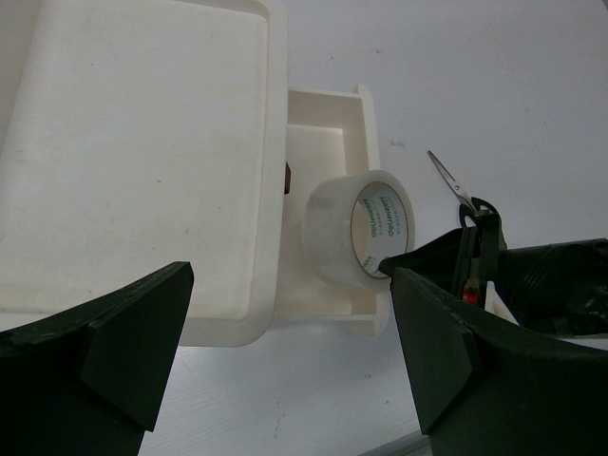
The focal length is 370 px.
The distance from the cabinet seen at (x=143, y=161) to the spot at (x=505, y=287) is 24.3 centimetres.
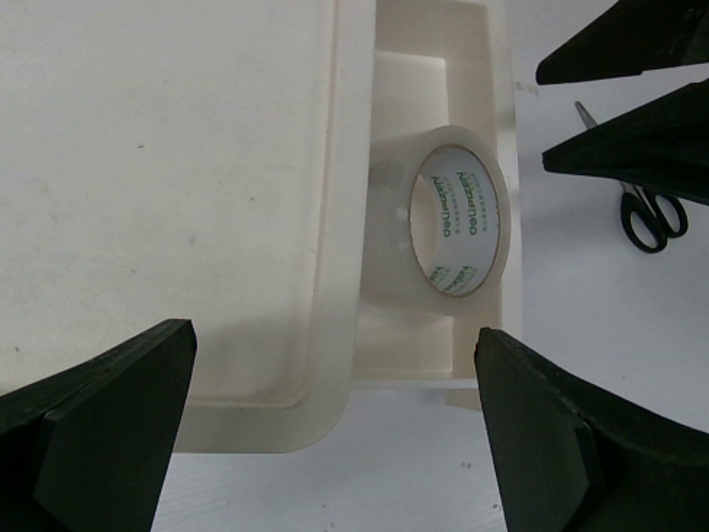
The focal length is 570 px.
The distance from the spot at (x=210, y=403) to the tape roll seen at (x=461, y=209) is 20.0 centimetres.
